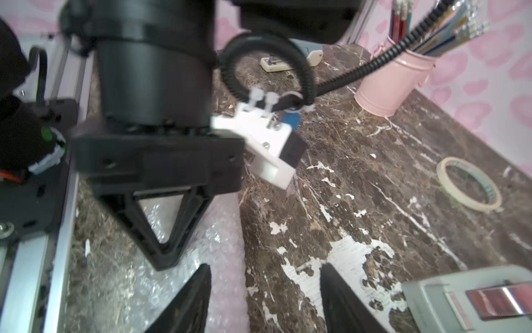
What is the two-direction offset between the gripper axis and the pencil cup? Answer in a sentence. To aim the arm at the pencil cup, jog it 8.9 inches right and 2.2 inches up.
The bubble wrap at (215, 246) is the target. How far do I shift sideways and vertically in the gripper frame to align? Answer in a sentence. Aligning the claw with the bubble wrap at (215, 246) in the tool frame takes 1.6 inches left and 1.3 inches down.
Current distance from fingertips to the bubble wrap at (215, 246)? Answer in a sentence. The distance separating the bubble wrap from the fingertips is 2.8 inches.
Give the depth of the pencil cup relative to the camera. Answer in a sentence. The distance from the camera to the pencil cup is 13.9 inches.
